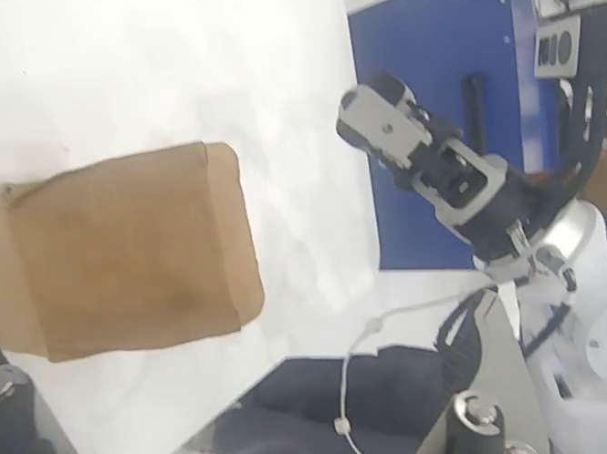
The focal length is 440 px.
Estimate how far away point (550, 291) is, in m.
0.26
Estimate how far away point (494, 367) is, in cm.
9.5
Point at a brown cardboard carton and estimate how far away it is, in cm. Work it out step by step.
Position in the image: (138, 250)
Edges: (86, 168), (123, 349)
Size in pixels = √((123 - 86)² + (349 - 168)²) = 185 px
Actual size ≈ 7.4 cm
Distance from the camera = focal length × actual size / size in pixels = 440 × 7.4 / 185 = 17.6 cm
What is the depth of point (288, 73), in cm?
46.2
